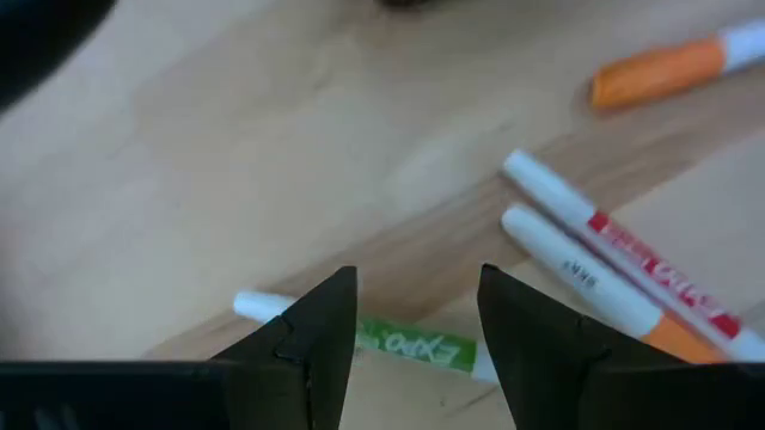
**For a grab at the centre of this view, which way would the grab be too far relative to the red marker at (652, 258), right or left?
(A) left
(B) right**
A

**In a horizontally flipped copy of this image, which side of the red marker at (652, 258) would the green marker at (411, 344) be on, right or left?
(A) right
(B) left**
A

